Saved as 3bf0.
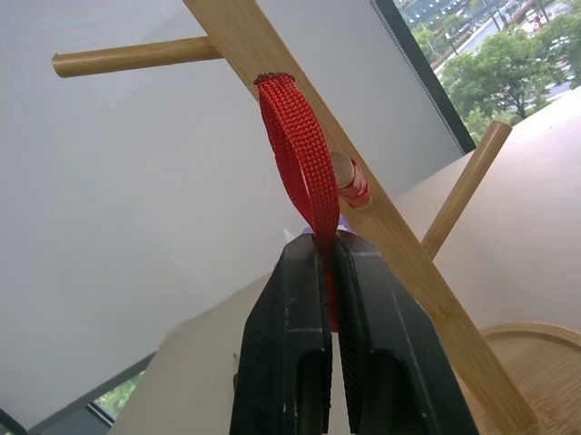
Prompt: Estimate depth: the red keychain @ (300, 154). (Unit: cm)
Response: Looks like 8 centimetres.

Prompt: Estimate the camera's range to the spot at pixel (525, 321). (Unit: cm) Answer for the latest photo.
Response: Roughly 25 centimetres from the viewpoint.

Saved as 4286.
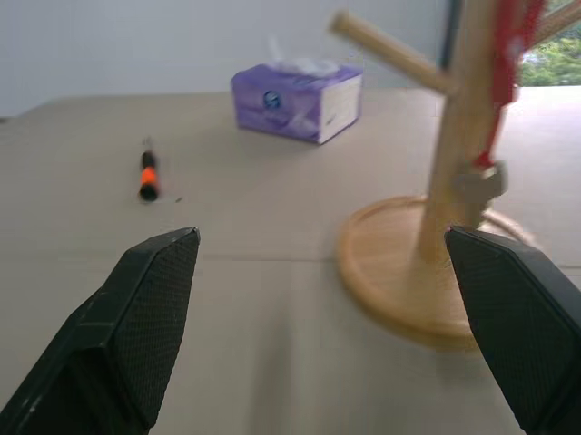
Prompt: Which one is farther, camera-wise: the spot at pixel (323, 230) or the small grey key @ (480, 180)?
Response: That's the spot at pixel (323, 230).

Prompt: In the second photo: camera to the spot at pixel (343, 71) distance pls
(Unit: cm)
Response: 41 centimetres.

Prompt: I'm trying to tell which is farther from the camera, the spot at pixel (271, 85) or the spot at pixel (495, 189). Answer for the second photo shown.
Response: The spot at pixel (271, 85), I'd say.

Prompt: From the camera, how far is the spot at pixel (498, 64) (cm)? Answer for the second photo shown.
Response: Looks like 15 centimetres.

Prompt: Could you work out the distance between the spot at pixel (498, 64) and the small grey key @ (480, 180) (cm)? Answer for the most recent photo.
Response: I'd say 5 centimetres.

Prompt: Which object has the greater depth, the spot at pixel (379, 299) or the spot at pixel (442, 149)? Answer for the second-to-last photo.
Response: That would be the spot at pixel (442, 149).

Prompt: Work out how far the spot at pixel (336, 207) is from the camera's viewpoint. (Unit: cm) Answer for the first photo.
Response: It's about 9 centimetres away.

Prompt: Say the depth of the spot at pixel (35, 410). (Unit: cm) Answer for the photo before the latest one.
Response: Looks like 86 centimetres.

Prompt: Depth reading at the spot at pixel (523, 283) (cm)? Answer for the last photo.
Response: Looks like 7 centimetres.

